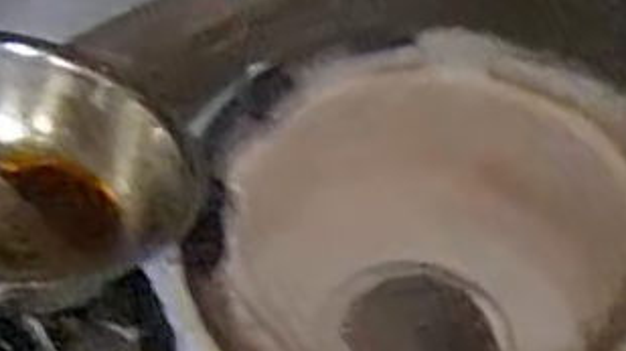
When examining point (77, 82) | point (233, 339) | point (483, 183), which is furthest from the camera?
point (483, 183)

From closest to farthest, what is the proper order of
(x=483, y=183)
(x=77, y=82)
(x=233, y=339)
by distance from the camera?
1. (x=233, y=339)
2. (x=77, y=82)
3. (x=483, y=183)

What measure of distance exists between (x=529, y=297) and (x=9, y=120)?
1.454 feet

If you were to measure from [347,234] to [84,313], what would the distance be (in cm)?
26.5

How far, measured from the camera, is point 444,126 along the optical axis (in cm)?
94.8

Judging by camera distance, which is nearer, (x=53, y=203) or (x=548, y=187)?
(x=53, y=203)

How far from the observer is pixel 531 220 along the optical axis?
3.258 feet

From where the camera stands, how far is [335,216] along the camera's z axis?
1015 millimetres

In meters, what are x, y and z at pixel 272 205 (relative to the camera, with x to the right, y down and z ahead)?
(-0.033, 0.024, 1.011)

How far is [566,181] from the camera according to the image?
963 mm

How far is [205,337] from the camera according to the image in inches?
31.79

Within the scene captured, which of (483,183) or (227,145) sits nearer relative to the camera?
(227,145)

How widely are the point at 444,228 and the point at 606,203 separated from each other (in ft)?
0.427

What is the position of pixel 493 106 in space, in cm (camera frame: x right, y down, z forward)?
(13.3, -5.1, 93.4)

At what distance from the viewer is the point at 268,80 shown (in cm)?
93.2

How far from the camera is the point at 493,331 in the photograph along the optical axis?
99.0cm

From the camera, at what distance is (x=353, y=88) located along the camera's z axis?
36.68 inches

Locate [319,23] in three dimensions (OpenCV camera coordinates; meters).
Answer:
(0.005, -0.135, 1.116)

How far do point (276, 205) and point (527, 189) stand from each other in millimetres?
199

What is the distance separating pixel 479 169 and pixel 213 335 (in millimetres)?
275

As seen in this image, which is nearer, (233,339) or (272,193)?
(233,339)

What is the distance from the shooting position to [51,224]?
2.824ft

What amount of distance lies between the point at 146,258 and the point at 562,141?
323mm
